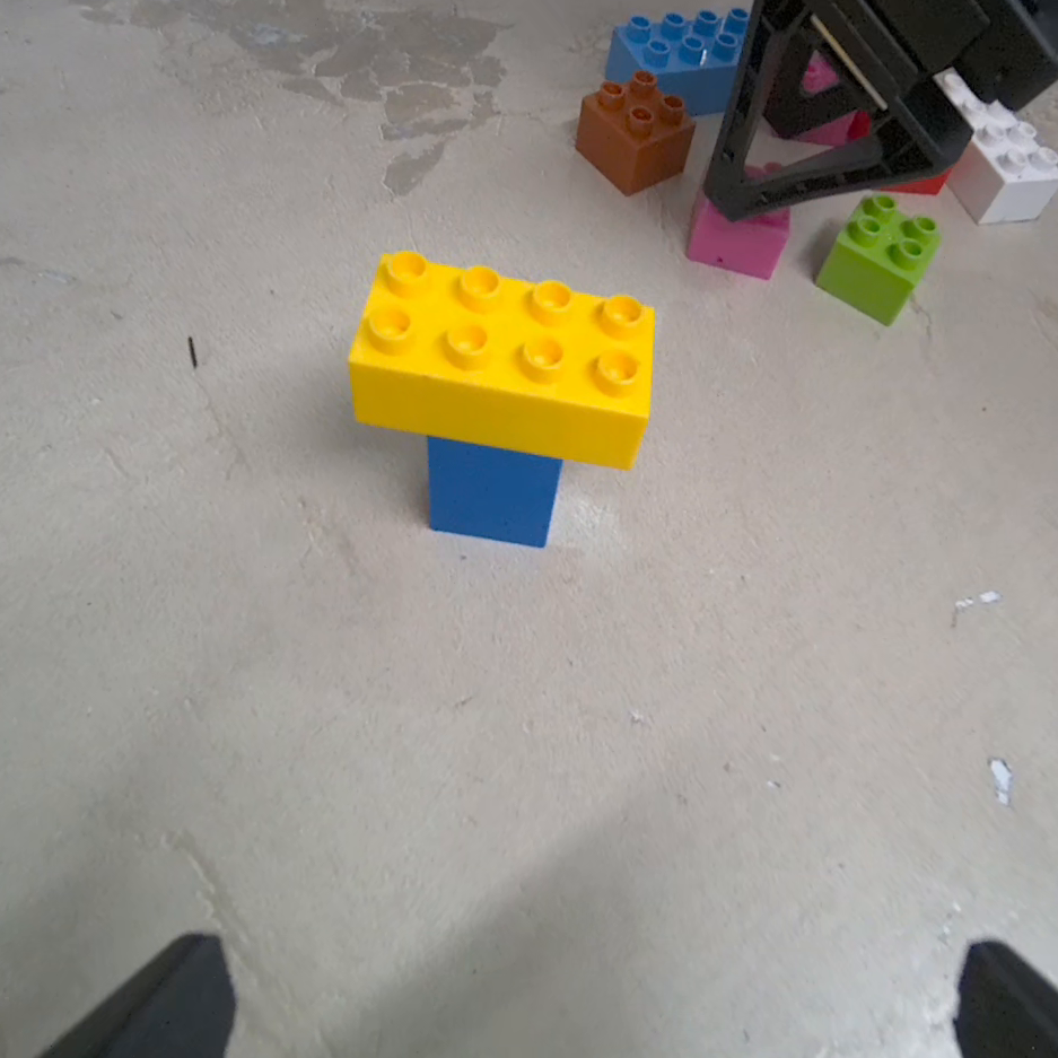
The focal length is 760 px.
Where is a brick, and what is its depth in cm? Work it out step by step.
Pixel: (632, 123)
Edge pixels: (599, 169), (670, 95)
Size in pixels = sqrt((670 - 599)^2 + (169 - 95)^2) = 103 px
Actual size ≈ 3.6 cm
Depth = focal length * actual size / size in pixels = 760 * 3.6 / 103 = 26.6 cm
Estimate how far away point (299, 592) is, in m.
0.185
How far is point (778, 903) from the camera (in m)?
0.168
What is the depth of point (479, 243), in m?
0.254
